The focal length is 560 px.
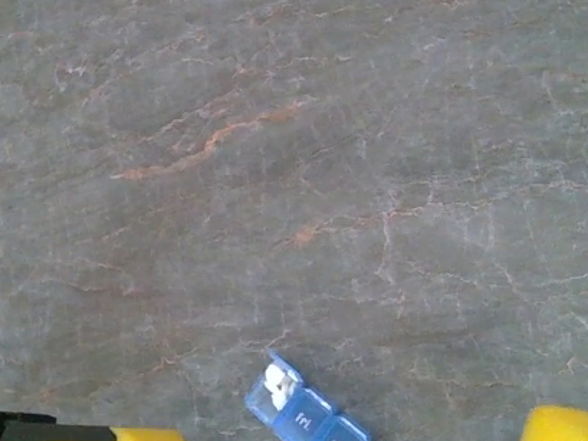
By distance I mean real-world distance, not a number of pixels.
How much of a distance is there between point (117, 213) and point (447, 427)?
1.021 feet

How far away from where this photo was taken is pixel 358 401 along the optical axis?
0.398 m

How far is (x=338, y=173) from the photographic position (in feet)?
1.405

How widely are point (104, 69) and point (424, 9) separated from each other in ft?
0.941

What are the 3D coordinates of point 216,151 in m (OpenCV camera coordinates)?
(-0.065, -0.057, 0.462)

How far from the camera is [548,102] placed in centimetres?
39.2

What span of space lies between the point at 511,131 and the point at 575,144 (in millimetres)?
40

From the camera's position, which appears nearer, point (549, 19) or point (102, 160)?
point (549, 19)

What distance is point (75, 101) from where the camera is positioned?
20.31 inches

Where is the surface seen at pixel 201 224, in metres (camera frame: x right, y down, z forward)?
(-0.076, 0.004, 0.456)

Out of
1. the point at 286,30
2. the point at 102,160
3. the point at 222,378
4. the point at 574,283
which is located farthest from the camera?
the point at 102,160

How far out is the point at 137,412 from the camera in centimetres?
44.7

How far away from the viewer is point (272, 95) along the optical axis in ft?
1.490

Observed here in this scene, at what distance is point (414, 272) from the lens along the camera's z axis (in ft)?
1.315

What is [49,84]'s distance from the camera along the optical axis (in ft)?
1.733

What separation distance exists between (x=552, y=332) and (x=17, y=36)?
54.8 cm

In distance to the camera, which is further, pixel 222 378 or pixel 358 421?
pixel 222 378

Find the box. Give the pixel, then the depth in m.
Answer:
(327, 435), 0.378 m
